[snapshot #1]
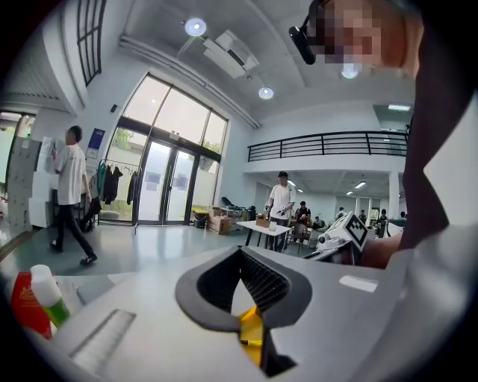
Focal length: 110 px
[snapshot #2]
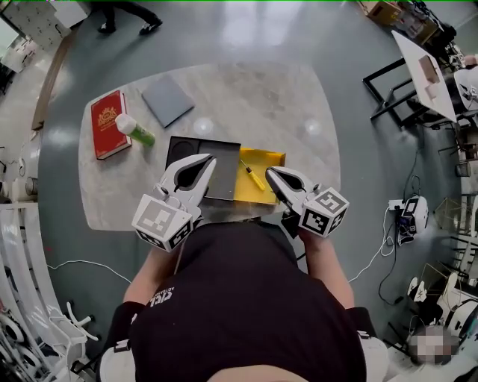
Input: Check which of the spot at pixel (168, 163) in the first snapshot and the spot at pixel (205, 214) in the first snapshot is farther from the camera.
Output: It's the spot at pixel (205, 214) in the first snapshot.
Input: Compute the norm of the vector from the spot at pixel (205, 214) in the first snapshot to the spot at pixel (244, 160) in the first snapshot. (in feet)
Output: About 9.3 ft.
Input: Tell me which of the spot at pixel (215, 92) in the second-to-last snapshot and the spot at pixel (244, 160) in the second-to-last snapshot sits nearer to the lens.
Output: The spot at pixel (215, 92) in the second-to-last snapshot is nearer the lens.
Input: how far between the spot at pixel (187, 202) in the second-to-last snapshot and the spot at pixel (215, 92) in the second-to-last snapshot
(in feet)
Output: Roughly 12.9 ft in a straight line.
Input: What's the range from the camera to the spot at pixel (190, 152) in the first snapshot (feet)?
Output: Somewhere near 11.2 ft.
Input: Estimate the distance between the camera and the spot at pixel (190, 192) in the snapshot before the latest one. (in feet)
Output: 11.5 ft, roughly.
